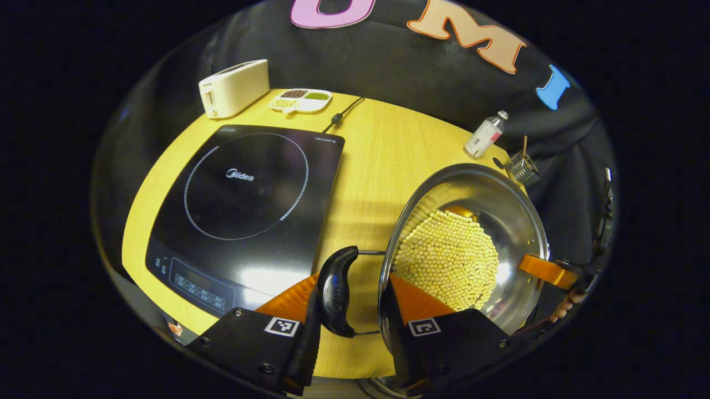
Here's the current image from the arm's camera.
Which of the black induction cooktop at (244, 205) and the white toaster at (236, 89) is at the front, depth-wise?
the black induction cooktop
For this image, determine the depth of the round wooden table at (383, 144).
35.5 centimetres
How far does the camera sit from point (309, 171)?
23.3 centimetres
How far is the white toaster at (236, 89) located from the divided dish at (302, 100)?
18.9 centimetres
The divided dish at (302, 100) vs point (386, 236): is the first one nearer the camera? Answer yes or no.
no
Find the depth of point (485, 101).
35.4 centimetres
Which would the camera see as farther away: point (407, 77) or point (361, 160)?
point (407, 77)
